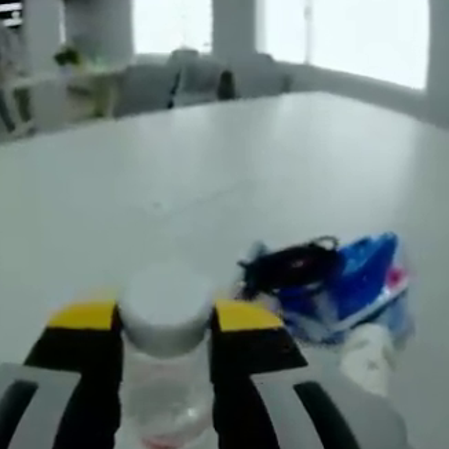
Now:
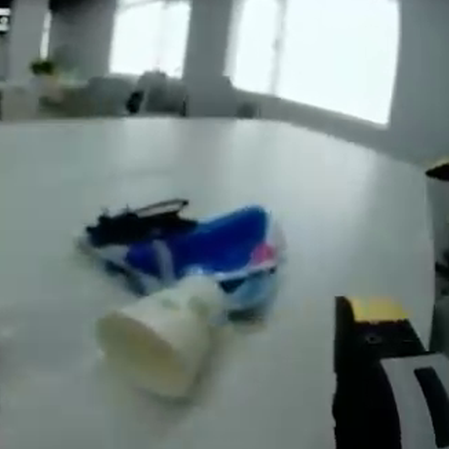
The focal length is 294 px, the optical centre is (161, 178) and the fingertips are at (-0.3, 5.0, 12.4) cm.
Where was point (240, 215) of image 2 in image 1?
[378, 246]
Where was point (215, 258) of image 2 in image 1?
[360, 290]
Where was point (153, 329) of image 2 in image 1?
[375, 395]
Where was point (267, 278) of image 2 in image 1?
[404, 299]
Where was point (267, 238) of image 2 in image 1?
[395, 260]
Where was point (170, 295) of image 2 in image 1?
[368, 355]
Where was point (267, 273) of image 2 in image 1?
[402, 294]
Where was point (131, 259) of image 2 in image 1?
[286, 305]
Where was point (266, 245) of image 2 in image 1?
[395, 267]
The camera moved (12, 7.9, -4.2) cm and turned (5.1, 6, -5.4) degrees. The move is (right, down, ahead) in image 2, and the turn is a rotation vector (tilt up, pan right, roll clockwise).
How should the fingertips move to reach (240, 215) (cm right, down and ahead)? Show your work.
In image 1: (378, 246)
Lens distortion: too large to triangulate
Depth ~ 31.5 cm
Right of the camera ~ 8.7 cm
Down from the camera ~ 4.1 cm
Offset = (right, down, depth) - fingertips = (8.7, 4.1, 31.5) - (-0.3, 5.0, 12.4) = (9.0, -0.9, 19.1) cm
Would closing now pinch that exact spot? no
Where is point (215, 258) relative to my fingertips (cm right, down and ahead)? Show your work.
In image 1: (360, 290)
Lens distortion: too large to triangulate
Depth ~ 29.8 cm
Right of the camera ~ 5.7 cm
Down from the camera ~ 8.4 cm
Offset = (right, down, depth) - fingertips = (5.7, 8.4, 29.8) - (-0.3, 5.0, 12.4) = (6.0, 3.4, 17.4) cm
Would closing now pinch that exact spot? no
